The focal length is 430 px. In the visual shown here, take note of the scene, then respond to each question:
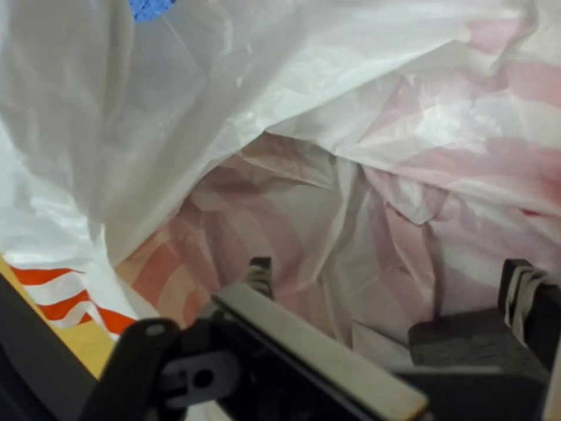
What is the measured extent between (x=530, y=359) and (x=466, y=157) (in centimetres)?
13.6

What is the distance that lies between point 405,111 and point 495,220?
3.44 inches

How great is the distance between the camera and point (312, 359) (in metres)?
0.09

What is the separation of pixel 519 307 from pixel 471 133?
108 millimetres

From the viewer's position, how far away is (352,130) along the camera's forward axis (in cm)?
24.3

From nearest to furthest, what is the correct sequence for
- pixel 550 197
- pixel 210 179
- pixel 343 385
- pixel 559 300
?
pixel 343 385
pixel 559 300
pixel 550 197
pixel 210 179

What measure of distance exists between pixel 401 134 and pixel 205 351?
6.62 inches

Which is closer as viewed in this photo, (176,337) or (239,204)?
(176,337)

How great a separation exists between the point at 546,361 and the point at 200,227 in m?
0.24

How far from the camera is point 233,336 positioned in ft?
0.34

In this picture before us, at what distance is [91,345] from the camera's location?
0.44 meters

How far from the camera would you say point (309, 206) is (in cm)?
29.0

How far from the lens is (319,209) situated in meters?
0.29

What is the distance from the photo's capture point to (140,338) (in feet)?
0.33

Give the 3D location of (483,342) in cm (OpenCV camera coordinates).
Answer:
(13.1, 8.6, 26.9)

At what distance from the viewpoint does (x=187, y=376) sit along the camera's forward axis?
0.11 m

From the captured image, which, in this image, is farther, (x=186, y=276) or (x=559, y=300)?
(x=186, y=276)

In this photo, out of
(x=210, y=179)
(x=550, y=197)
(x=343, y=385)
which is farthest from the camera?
(x=210, y=179)

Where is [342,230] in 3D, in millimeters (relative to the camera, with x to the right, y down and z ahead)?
(42, 14, 285)

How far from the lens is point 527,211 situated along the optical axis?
9.36 inches

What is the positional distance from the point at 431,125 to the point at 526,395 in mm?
165

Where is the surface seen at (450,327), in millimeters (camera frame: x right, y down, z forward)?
(116, 80, 284)

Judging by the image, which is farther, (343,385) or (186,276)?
(186,276)
